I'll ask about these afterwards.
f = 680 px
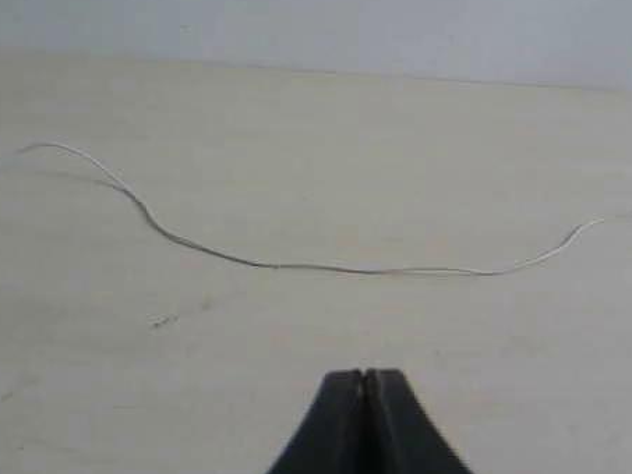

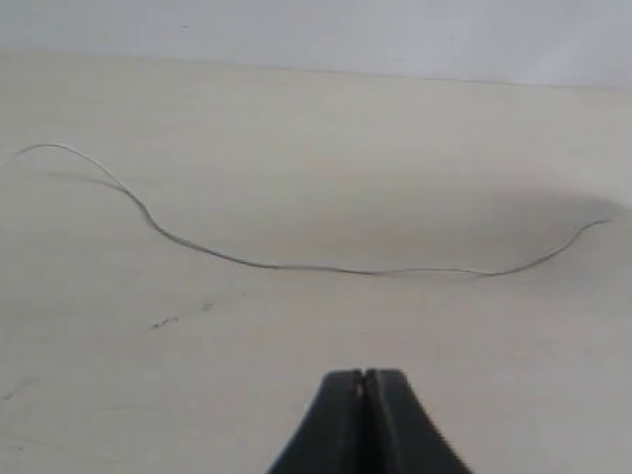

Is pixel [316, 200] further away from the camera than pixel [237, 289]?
yes
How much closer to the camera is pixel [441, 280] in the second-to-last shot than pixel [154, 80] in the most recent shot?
20.6cm
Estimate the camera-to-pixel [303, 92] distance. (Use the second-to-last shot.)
about 65.1cm
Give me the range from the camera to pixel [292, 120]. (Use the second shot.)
about 60.3cm
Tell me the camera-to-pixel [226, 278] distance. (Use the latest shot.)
about 42.3cm
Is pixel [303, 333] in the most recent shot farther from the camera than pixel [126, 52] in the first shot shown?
no
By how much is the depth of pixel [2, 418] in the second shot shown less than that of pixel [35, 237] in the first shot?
11.1cm
